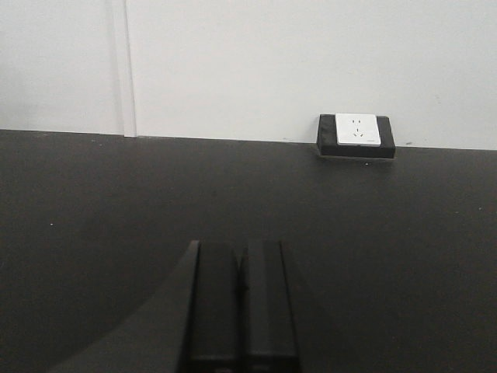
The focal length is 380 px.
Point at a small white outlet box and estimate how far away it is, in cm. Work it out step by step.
Location: (356, 128)
Opposite edges: (336, 129), (378, 129)
Apparent span = 378 − 336 = 42 px
Real span ≈ 8.5 cm
Distance = focal length × real span ÷ apparent span = 380 × 8.5 ÷ 42 = 76.9 cm
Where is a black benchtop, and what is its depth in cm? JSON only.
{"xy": [392, 238], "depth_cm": 48.6}
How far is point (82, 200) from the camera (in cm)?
56.0
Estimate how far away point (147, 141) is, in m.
0.832
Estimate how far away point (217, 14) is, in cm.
76.0
